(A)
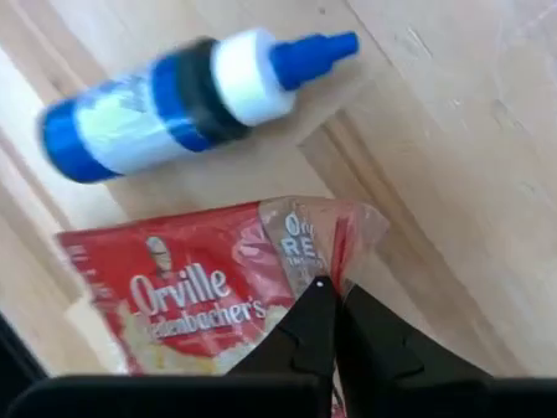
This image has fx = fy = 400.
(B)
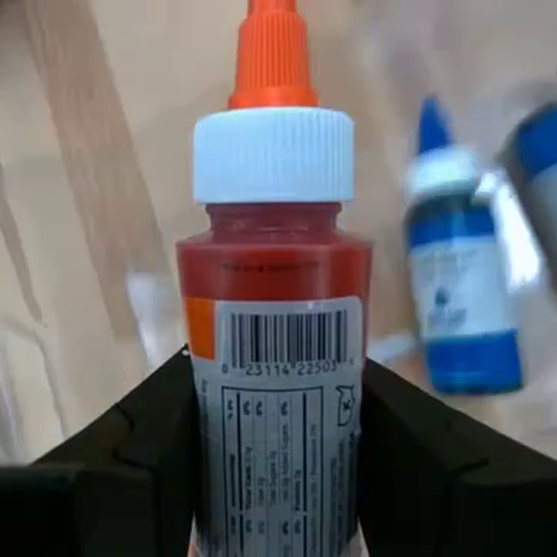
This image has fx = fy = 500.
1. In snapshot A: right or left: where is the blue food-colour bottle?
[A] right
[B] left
B
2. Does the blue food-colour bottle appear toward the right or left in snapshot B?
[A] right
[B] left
A
